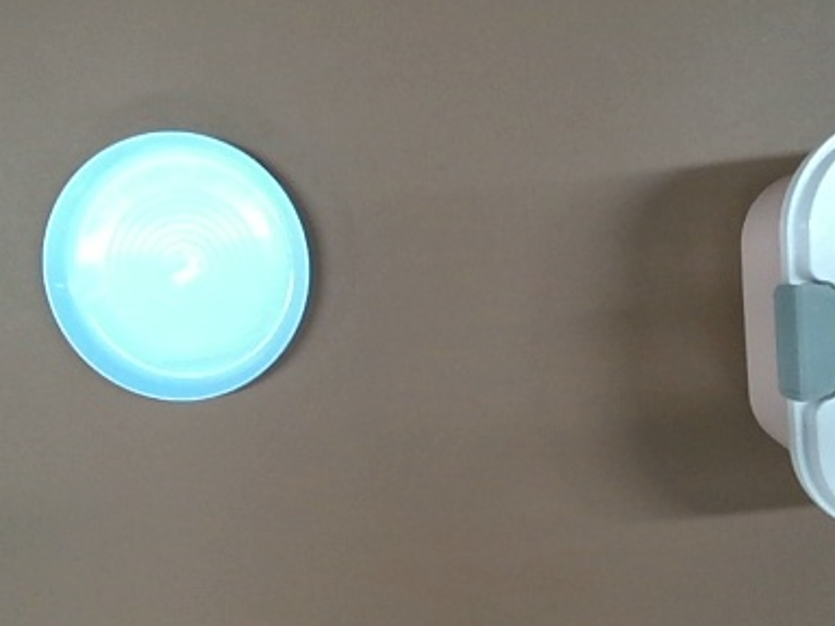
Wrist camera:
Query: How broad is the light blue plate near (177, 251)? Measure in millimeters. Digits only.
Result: 184
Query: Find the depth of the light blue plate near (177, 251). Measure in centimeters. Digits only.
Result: 59.0
